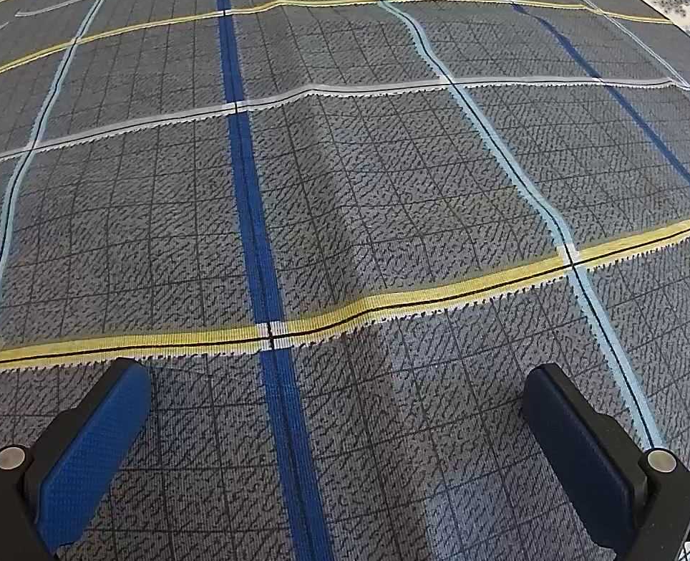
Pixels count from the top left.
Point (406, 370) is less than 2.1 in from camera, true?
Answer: no
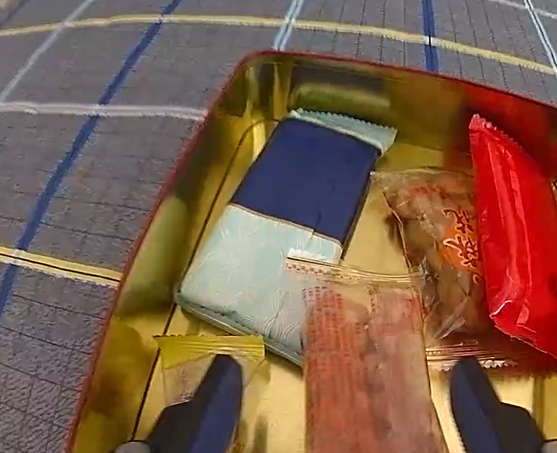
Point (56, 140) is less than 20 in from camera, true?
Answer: yes
